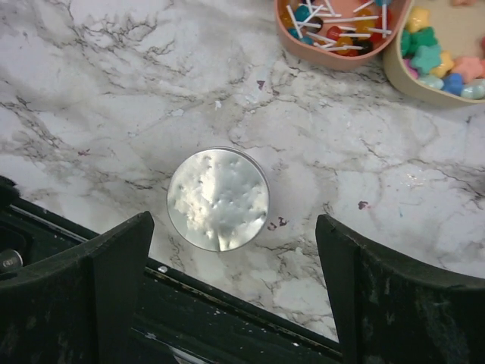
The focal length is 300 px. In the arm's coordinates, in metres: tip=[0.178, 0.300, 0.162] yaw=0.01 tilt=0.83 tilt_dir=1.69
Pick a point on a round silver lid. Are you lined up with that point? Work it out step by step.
Round silver lid: at (217, 195)
Going straight down, the gripper lands at: (251, 203)
Offset right in the picture ≈ -0.026 m
Offset up in the picture ≈ 0.006 m
Picture right, in the arm's axes = (cos(yaw), sin(yaw)) = (cos(0.01), sin(0.01)) = (1.000, 0.010)
Picture up, in the arm's axes = (-sin(yaw), cos(yaw)) = (-0.010, 1.000)
Move = offset right × picture right + offset up × picture up = -0.026 × (1.000, 0.010) + 0.006 × (-0.010, 1.000) = (-0.026, 0.006) m
Goal = tip + move = (0.178, 0.300) + (-0.026, 0.006) = (0.152, 0.306) m
Distance to move = √((-0.026)² + 0.006²) = 0.027 m
Lined up (within 0.02 m)? 0.027 ≥ 0.02, so no
